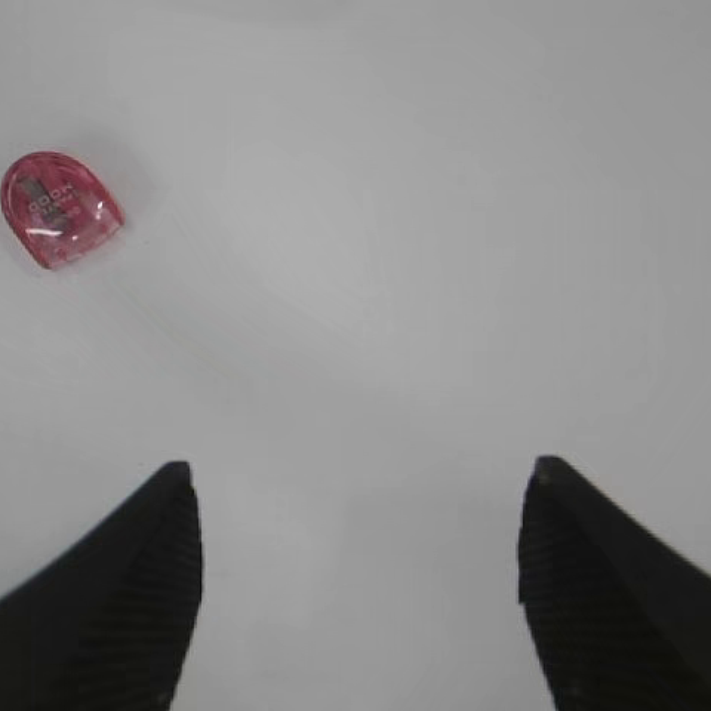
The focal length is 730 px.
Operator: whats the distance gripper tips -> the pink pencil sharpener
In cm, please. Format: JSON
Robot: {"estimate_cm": 20.8}
